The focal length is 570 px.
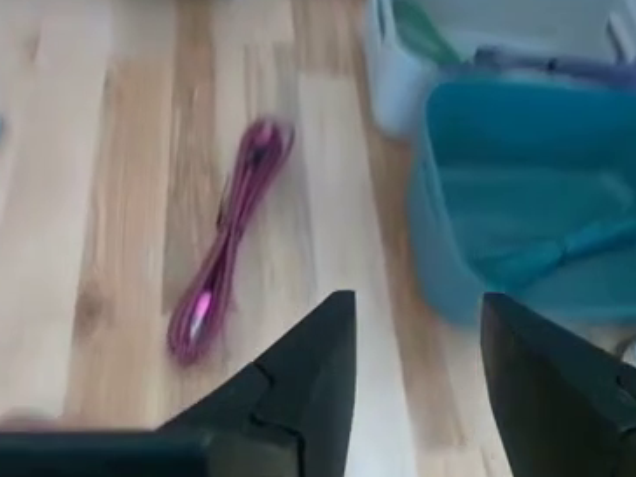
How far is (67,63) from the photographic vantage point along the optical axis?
388 millimetres

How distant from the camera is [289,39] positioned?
0.43 m

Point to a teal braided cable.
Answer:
[559, 247]

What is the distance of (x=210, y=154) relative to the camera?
14.62 inches

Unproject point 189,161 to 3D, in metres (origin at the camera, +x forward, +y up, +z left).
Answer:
(0.366, 0.049, 0.080)

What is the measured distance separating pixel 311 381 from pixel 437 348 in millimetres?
274

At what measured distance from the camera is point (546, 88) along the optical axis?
0.34 metres

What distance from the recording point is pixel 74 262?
32.4cm

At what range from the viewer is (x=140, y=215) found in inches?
13.50

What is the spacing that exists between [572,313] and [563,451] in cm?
25.8

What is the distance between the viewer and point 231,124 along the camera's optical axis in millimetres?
385

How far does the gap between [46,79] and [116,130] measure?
6.0cm

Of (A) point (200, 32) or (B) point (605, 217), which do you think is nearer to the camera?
(B) point (605, 217)

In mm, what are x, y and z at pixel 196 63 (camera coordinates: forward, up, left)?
(405, 123, 85)

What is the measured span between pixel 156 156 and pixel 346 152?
123 mm

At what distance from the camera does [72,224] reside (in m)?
0.33

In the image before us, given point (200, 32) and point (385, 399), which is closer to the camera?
point (385, 399)

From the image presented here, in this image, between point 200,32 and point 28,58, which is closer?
point 28,58
